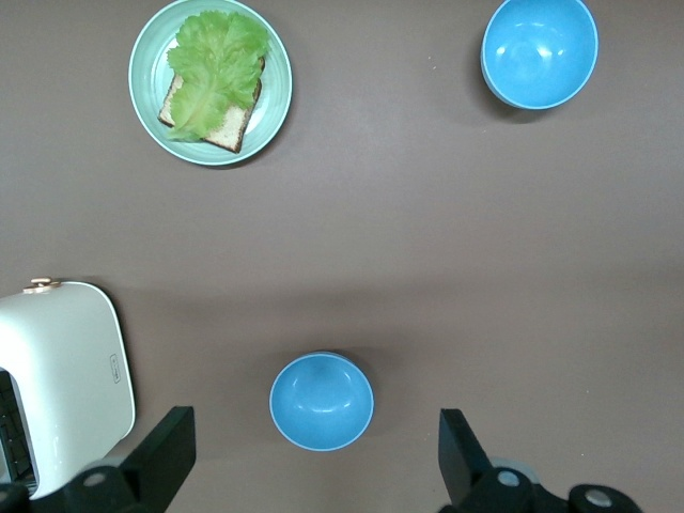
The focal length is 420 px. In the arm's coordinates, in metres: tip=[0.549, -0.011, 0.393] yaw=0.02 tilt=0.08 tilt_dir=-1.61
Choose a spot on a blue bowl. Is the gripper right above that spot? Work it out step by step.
Blue bowl: pixel (320, 402)
Going straight down, the gripper lands at: (339, 257)
Error right in the picture ~ -0.030 m
Error up in the picture ~ -0.201 m
Picture right, in the arm's axes = (cos(yaw), sin(yaw)) = (cos(0.02), sin(0.02)) = (1.000, 0.020)
Picture up, in the arm's axes = (-sin(yaw), cos(yaw)) = (-0.020, 1.000)
Move = error right * picture right + error up * picture up = -0.030 * (1.000, 0.020) + (-0.201) * (-0.020, 1.000) = (-0.026, -0.202) m
Target = tip + move = (0.549, -0.011) + (-0.026, -0.202) = (0.523, -0.213) m
Length of the move = sqrt((-0.026)**2 + (-0.202)**2) = 0.204 m
Lined up (within 0.02 m)? 0.204 >= 0.02, so no
